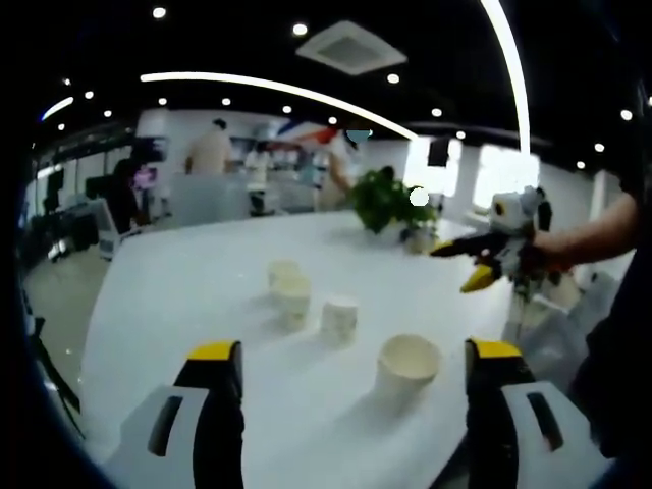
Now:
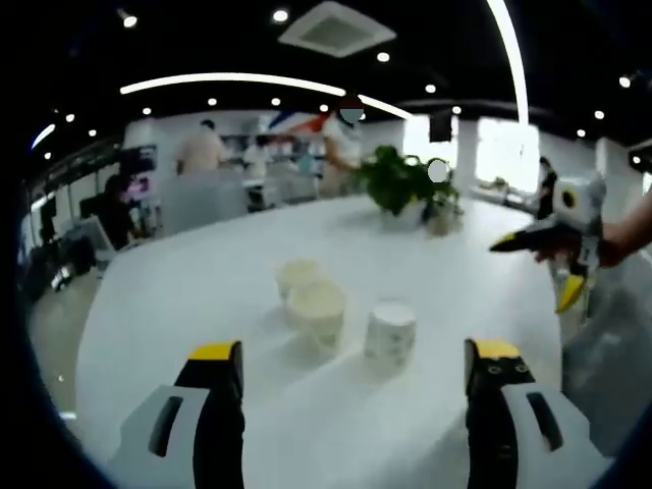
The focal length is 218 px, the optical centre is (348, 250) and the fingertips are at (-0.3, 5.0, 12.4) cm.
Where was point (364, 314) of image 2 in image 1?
[323, 302]
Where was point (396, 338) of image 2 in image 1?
[341, 317]
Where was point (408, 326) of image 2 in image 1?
[350, 309]
